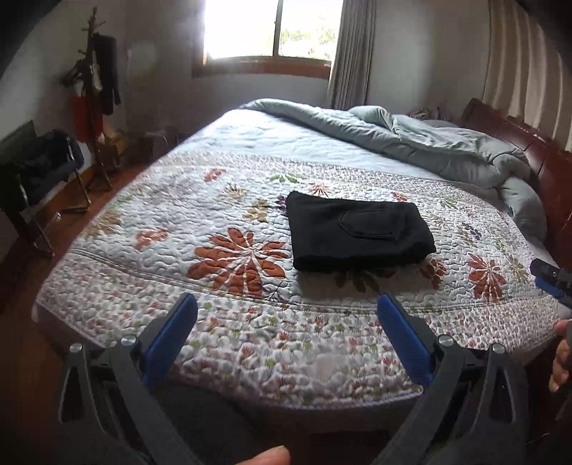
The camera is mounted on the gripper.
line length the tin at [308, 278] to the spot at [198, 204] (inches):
not visible
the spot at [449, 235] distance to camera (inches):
20.6
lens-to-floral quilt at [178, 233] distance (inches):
16.9
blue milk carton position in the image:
not in the image
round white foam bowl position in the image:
no round white foam bowl in view
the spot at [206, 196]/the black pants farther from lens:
spot at [206, 196]
